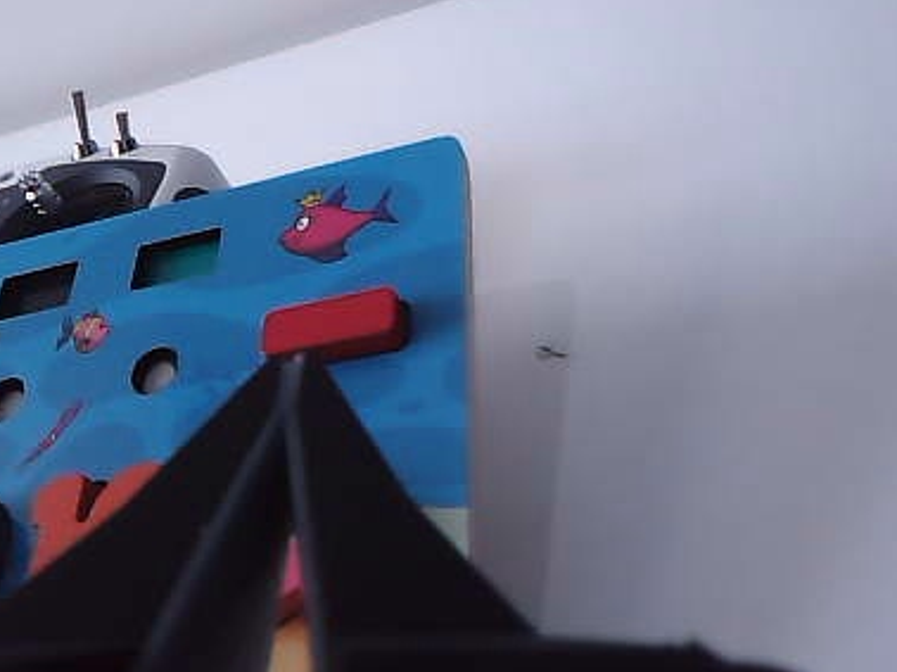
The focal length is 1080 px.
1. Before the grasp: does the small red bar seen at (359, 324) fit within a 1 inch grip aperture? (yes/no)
Yes.
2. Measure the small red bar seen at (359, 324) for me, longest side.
About 3.4 centimeters.
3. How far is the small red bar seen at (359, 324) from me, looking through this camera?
About 23.8 centimeters.
